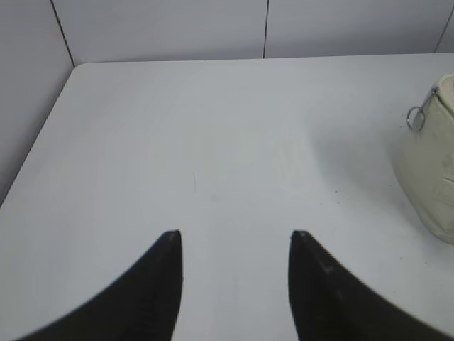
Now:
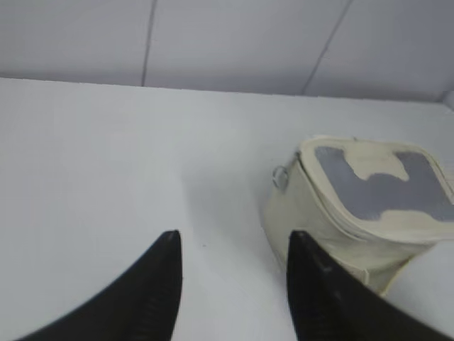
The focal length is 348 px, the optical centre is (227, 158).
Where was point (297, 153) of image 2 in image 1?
[434, 89]
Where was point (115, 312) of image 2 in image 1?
on the gripper
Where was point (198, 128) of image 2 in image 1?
[320, 90]
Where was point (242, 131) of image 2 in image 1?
[365, 90]
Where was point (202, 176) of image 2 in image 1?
[326, 132]
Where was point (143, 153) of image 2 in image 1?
[269, 115]
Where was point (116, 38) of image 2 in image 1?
[240, 15]
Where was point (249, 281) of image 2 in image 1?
[382, 225]
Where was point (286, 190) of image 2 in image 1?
[422, 131]
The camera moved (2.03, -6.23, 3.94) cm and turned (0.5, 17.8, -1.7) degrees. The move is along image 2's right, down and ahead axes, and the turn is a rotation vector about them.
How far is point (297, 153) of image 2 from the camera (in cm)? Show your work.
Match in image 1: (434, 89)
Lens distortion: small
With the camera's turn undone = (434, 89) rotated by (-0.5, -17.8, 1.7) degrees = (308, 104)
Parallax in y = 104 − 153 = -49 px
Pixels from centre = 104 − 158 = -54 px
Depth = (focal length × move down − pixels from centre × move ahead) ÷ parallax = (348 × (-6.23) − (-54) × 3.94) ÷ (-49) = (-2168.04 − (-212.76)) ÷ (-49) = -1955.28 ÷ (-49) = 39.9 cm
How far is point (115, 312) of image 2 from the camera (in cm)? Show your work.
Match in image 1: it moves with the camera, so can't triangulate
Estimated depth ≈ 7.1 cm
